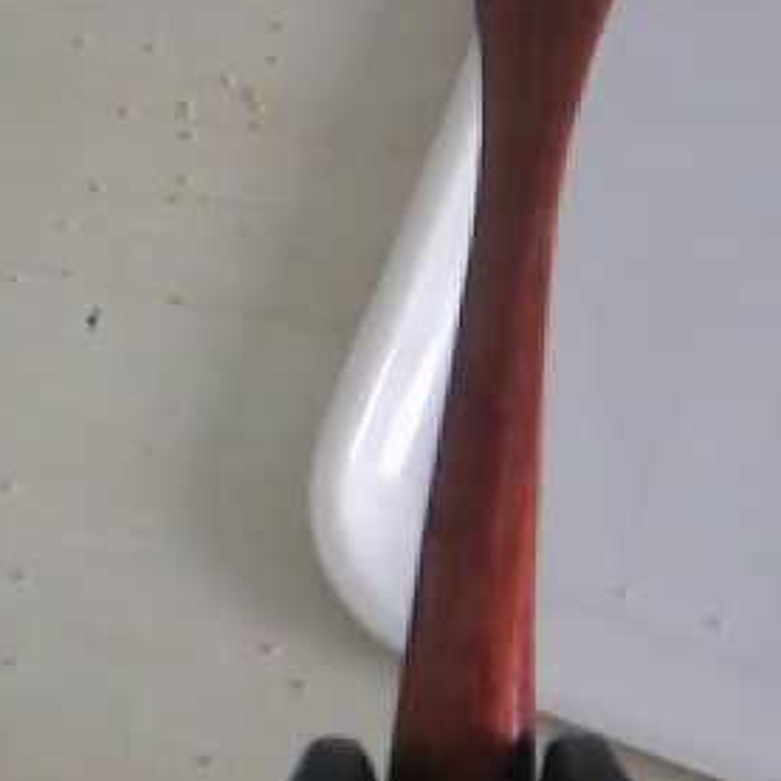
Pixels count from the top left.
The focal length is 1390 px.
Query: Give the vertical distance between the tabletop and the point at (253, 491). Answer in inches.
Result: 0
